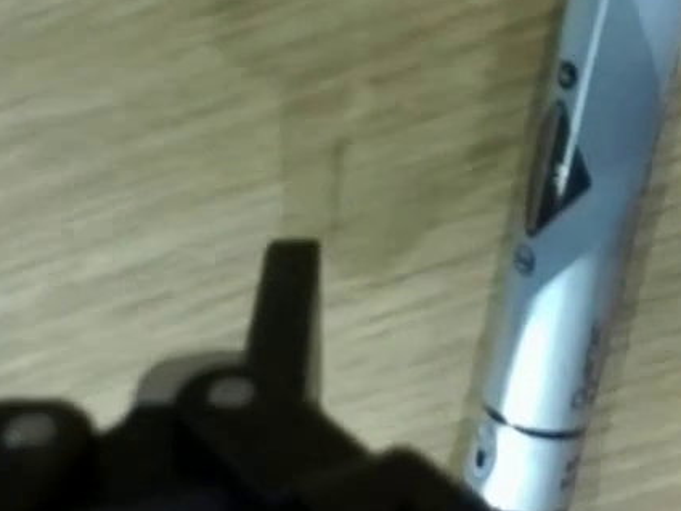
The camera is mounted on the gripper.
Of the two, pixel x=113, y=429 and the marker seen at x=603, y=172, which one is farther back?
marker seen at x=603, y=172
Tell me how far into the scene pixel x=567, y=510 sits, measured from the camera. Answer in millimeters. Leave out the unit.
175
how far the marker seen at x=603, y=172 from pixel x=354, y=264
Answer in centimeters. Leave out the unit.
4.1
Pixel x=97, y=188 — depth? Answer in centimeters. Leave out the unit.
16.9
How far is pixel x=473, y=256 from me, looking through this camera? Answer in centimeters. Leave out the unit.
17.4
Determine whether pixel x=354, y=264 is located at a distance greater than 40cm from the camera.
no
